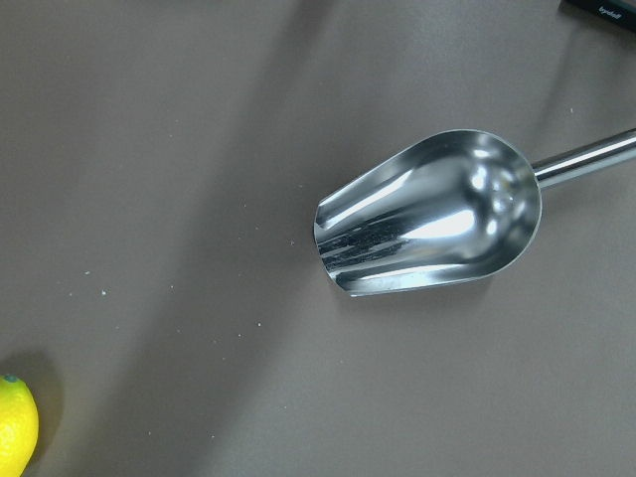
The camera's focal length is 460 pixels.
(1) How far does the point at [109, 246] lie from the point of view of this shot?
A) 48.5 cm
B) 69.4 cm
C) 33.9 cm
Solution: C
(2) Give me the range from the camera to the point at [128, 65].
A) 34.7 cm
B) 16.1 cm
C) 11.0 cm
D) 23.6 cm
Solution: A
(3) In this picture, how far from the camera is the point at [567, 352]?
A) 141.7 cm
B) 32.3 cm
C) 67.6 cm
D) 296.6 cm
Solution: B
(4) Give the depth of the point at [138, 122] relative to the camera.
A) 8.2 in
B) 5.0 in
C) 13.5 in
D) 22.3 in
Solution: C
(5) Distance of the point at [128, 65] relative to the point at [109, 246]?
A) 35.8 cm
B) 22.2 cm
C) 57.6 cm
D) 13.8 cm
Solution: D
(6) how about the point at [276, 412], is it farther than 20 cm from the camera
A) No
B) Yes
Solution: B
